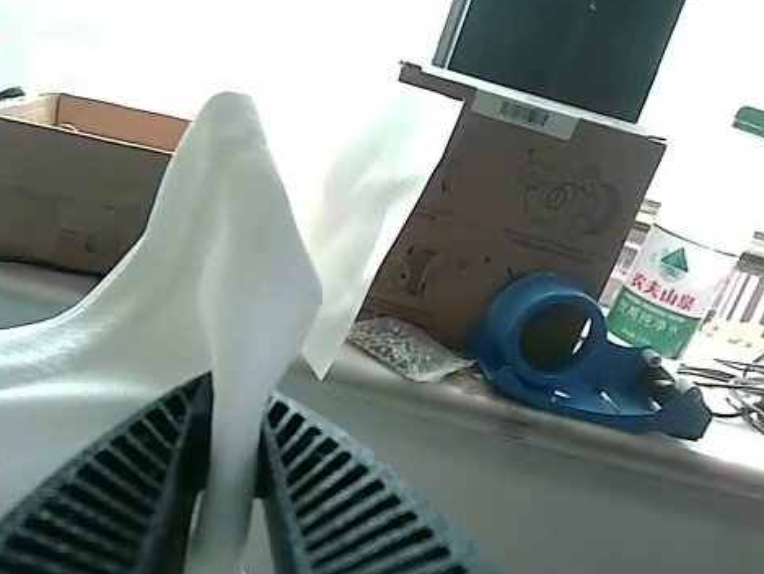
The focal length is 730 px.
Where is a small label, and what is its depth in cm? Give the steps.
Pixel: (492, 106)
Opposite edges: (475, 100), (573, 129)
Apparent size = sqrt((573 - 475)**2 + (129 - 100)**2) = 102 px
Physical size ~ 6.3 cm
Distance = focal length * physical size / apparent size = 730 * 6.3 / 102 = 45.1 cm
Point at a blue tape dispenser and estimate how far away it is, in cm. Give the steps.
Pixel: (616, 385)
Opposite edges: (492, 300), (651, 430)
Apparent size = sqrt((651 - 492)**2 + (430 - 300)**2) = 205 px
Physical size ~ 12.5 cm
Distance = focal length * physical size / apparent size = 730 * 12.5 / 205 = 44.5 cm
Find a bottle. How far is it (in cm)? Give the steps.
Pixel: (696, 242)
Opposite edges: (644, 344), (763, 112)
Apparent size = sqrt((763 - 644)**2 + (344 - 112)**2) = 261 px
Physical size ~ 17.1 cm
Distance = focal length * physical size / apparent size = 730 * 17.1 / 261 = 47.8 cm
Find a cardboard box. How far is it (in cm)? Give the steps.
Pixel: (540, 181)
Opposite edges: (463, 348), (536, 98)
Apparent size = sqrt((536 - 463)**2 + (348 - 98)**2) = 260 px
Physical size ~ 16.6 cm
Distance = focal length * physical size / apparent size = 730 * 16.6 / 260 = 46.6 cm
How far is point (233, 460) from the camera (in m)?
0.130
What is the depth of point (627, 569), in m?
0.507
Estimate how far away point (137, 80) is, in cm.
89.7
